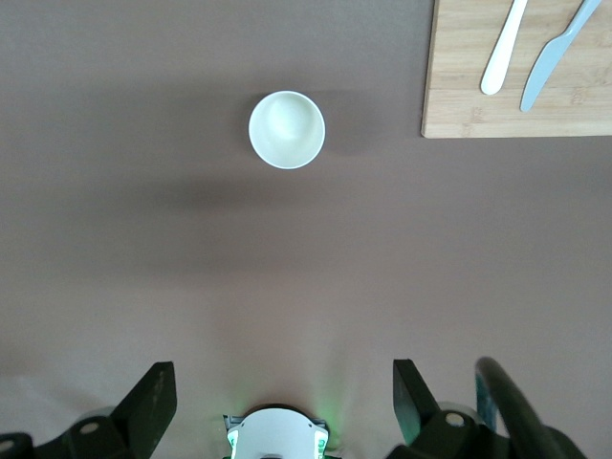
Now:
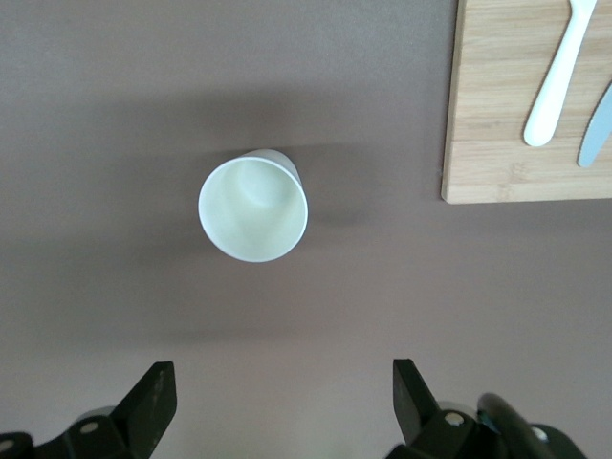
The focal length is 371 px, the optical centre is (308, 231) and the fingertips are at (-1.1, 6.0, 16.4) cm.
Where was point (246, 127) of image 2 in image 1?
[278, 75]
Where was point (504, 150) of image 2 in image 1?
[467, 97]
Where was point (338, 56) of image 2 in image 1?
[348, 23]
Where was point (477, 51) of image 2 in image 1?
[449, 21]
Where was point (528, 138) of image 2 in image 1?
[484, 88]
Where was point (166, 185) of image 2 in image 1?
[217, 118]
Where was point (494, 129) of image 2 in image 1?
[460, 81]
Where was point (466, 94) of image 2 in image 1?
[440, 53]
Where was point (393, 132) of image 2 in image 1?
[387, 82]
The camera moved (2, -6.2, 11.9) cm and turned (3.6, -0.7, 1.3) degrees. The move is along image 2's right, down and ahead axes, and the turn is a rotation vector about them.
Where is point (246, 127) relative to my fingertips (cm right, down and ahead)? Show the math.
Match in image 1: (278, 75)
Lens distortion: small
Corrected for the turn = (278, 75) rotated by (-3.6, 0.7, -1.3) degrees = (280, 103)
Disparity in x = 280 − 246 = 34 px
Pixels from centre = 280 − 308 = -28 px
Depth = (focal length × move right − pixels from centre × move ahead) / disparity = (371 × 2 − (-28) × 11.9) / 34 = (742 − (-333.2)) / 34 = 1075.2 / 34 = 31.6 cm
Right of the camera = (x − centre x) × depth / focal length = (246 − 308) × 31.6 / 371 = -5.3 cm
Down from the camera = (y − centre y) × depth / focal length = (127 − 231) × 31.6 / 371 = -8.9 cm
From the fingertips = (right, down, depth) − fingertips = (-5.3, -8.9, 31.6) − (-1.1, 6.0, 16.4) = (-4.2, -14.9, 15.2) cm
Would closing now pinch that exact spot? no
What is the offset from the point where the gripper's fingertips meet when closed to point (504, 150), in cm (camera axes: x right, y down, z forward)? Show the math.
Match in image 1: (467, 97)
Lens distortion: small
Corrected for the turn = (467, 97) rotated by (-3.6, 0.7, -1.3) degrees = (466, 119)
Disparity in x = 466 − 504 = -38 px
Pixels from centre = 466 − 308 = 158 px
Depth = (focal length × move right − pixels from centre × move ahead) / disparity = (371 × 2 − 158 × 11.9) / (-38) = (742 − 1880.2) / (-38) = -1138.2 / (-38) = 30.0 cm
Right of the camera ≈ 16.0 cm
Down from the camera ≈ -6.6 cm
From the fingertips = (right, down, depth) − fingertips = (16.0, -6.6, 30.0) − (-1.1, 6.0, 16.4) = (17.1, -12.6, 13.6) cm
Would closing now pinch that exact spot? no
